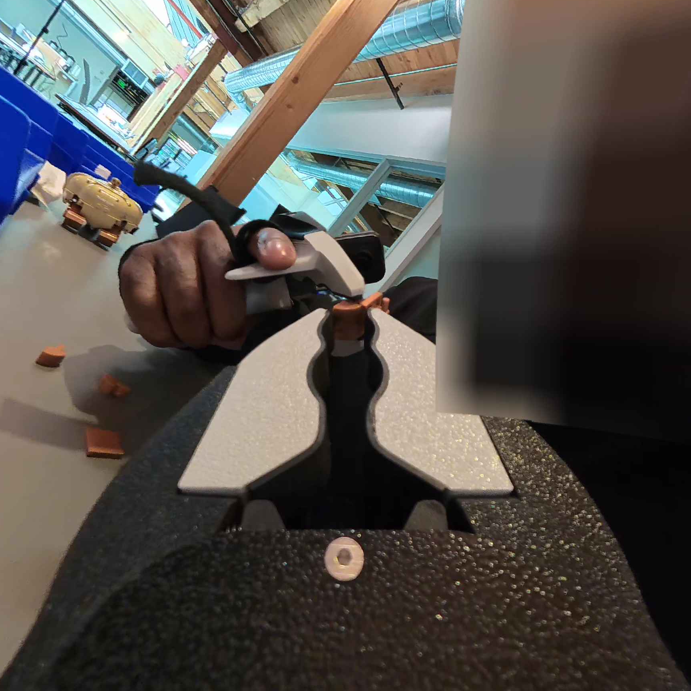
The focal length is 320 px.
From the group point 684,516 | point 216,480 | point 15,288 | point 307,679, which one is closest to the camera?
point 307,679

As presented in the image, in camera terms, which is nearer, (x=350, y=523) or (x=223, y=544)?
(x=223, y=544)

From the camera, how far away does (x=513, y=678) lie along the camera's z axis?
39 mm

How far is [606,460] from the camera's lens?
0.21m

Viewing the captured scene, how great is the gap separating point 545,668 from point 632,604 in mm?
20

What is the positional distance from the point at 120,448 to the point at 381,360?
15.5 centimetres

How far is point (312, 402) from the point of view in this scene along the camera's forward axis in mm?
82

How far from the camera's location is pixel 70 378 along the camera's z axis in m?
0.19

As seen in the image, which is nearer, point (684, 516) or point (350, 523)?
point (684, 516)

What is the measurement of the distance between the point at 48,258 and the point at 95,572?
0.34 m

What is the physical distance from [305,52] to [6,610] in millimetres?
2060

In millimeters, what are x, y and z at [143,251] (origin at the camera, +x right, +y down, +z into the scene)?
(-117, -54, 187)

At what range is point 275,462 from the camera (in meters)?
0.07

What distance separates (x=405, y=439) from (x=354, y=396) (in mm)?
307

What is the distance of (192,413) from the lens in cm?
7.9

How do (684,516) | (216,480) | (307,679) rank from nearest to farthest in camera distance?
(307,679) → (216,480) → (684,516)

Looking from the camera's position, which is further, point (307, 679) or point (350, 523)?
point (350, 523)

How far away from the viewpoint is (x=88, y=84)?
455.2 centimetres

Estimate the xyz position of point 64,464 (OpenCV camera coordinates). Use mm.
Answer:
(-125, 53, 146)

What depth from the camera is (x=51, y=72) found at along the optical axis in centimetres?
408.3

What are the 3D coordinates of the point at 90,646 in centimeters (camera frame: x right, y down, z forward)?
(-3.2, 3.8, 4.1)

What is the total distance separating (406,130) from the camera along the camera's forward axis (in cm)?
305.8

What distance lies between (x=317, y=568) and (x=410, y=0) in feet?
10.05
